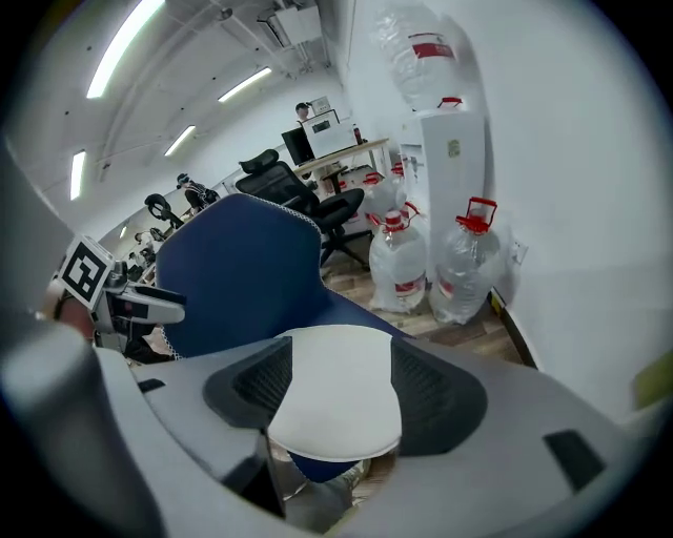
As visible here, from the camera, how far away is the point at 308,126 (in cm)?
156.2

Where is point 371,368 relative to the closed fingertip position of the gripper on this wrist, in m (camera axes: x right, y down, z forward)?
(0.078, 0.173, 0.191)

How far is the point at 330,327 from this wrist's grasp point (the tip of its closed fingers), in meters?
0.331

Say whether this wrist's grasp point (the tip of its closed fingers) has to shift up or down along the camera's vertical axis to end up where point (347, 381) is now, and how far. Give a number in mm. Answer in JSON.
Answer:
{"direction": "down", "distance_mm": 204}

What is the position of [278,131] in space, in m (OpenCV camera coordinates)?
(-1.723, -3.732, 3.642)

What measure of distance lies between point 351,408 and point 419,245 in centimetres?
58.4

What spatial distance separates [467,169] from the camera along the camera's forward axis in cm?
47.4

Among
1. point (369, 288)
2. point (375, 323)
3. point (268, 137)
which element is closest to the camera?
point (375, 323)

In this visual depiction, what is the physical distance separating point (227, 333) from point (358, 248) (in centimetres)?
118.0

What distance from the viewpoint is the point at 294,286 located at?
1.530 feet

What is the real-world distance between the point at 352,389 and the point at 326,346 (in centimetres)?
12.4

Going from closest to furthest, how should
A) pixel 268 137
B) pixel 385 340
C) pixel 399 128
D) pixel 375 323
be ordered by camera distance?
pixel 385 340 → pixel 375 323 → pixel 399 128 → pixel 268 137

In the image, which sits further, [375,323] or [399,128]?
[399,128]

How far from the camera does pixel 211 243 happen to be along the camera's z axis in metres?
0.330

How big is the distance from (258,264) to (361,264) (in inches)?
37.33

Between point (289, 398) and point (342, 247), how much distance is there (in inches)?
42.81

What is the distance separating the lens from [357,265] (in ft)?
4.155

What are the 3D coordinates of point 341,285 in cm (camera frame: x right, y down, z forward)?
(2.1, 17.2, 116.6)

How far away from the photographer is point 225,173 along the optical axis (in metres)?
4.188

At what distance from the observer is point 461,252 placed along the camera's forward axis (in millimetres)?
491

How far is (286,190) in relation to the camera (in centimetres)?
125.5

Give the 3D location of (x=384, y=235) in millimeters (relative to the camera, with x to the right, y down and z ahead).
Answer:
(188, -107, 632)

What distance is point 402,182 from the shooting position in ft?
3.851

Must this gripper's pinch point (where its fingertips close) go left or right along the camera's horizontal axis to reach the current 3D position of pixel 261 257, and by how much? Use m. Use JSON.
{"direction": "left", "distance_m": 0.195}

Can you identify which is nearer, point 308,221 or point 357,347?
point 357,347

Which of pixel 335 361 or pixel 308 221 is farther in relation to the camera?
pixel 308 221

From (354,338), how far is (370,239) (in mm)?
1171
